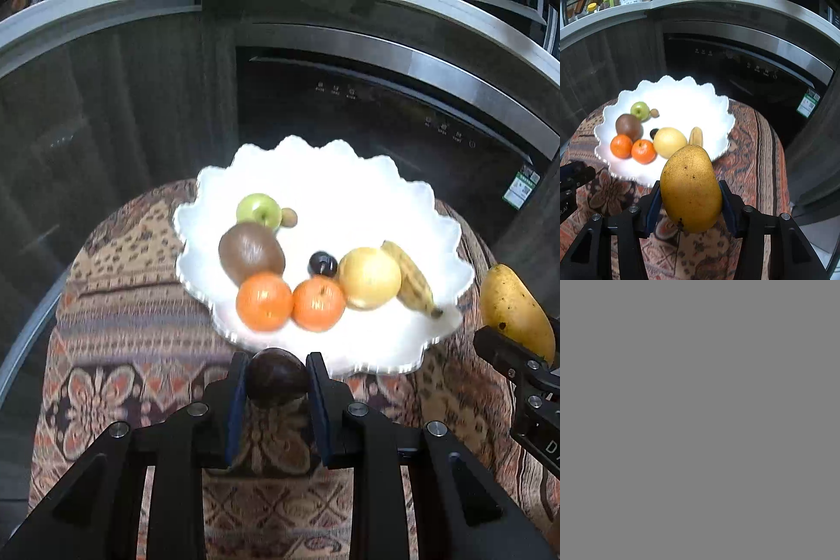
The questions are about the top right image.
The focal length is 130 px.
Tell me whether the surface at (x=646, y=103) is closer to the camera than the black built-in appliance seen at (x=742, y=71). yes
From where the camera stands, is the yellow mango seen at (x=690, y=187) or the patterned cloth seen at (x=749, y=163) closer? I'd say the yellow mango.
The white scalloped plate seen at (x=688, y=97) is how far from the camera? That's 0.320 metres.
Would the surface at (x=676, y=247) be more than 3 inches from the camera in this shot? yes
